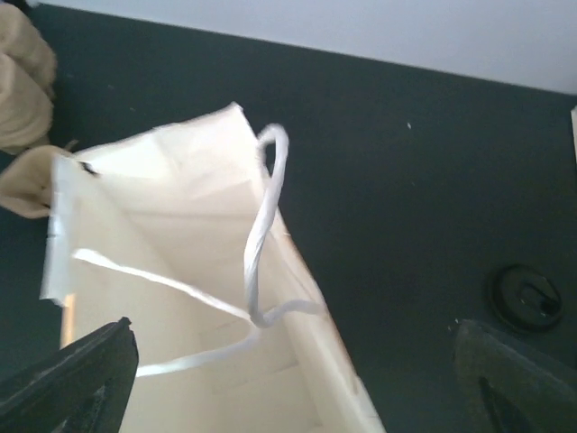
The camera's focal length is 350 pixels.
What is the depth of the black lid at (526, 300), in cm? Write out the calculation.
Real size ~ 7.8 cm
Endpoints: (526, 266), (526, 330)
Size in pixels = 330 - 266 = 64 px
Distance = focal length * real size / size in pixels = 350 * 7.8 / 64 = 42.7 cm
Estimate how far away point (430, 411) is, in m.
0.379
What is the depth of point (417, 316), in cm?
42.7
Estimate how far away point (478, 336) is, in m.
0.084
